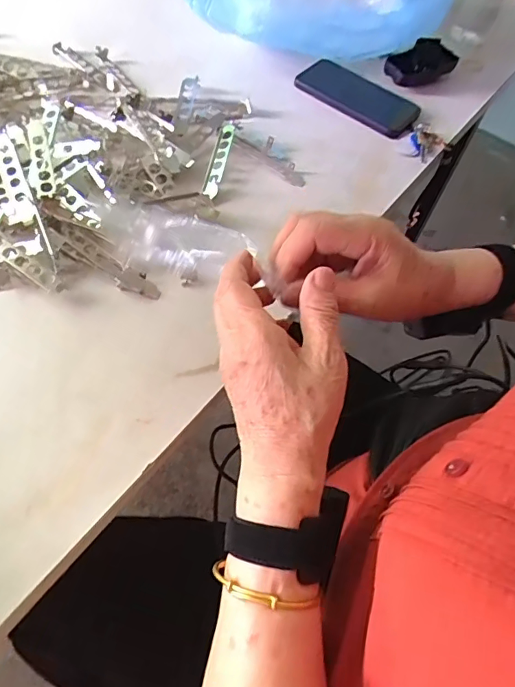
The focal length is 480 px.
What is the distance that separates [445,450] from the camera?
294mm

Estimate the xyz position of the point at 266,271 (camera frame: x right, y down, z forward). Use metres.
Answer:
(0.007, -0.052, 0.347)

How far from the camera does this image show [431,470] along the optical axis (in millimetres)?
290

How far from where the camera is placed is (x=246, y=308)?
29.8 centimetres

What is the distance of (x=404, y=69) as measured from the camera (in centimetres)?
62.6

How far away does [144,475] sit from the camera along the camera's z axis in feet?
1.24

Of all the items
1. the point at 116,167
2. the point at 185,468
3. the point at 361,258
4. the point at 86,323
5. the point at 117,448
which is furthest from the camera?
the point at 185,468

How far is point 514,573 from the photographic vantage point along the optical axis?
7.89 inches

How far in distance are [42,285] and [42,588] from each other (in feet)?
0.83

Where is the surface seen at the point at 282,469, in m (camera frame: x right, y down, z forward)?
(0.015, 0.073, 0.279)

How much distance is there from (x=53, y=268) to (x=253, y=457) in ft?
0.96

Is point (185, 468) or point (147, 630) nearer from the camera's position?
point (147, 630)

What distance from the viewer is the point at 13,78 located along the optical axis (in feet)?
1.92

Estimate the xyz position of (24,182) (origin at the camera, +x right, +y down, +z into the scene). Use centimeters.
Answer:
(-23.4, -16.1, 48.0)

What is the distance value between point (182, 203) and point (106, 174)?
0.10 m

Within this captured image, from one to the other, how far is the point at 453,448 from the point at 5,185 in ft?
1.56

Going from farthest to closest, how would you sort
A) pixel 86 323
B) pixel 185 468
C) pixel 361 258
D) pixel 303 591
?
pixel 185 468
pixel 86 323
pixel 361 258
pixel 303 591

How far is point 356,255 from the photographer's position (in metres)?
0.34

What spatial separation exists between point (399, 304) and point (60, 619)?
50.6cm

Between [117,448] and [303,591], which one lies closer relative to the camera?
[303,591]

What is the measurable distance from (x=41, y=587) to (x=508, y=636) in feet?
0.98

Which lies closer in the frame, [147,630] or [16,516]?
[16,516]

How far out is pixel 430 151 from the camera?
1.910 feet
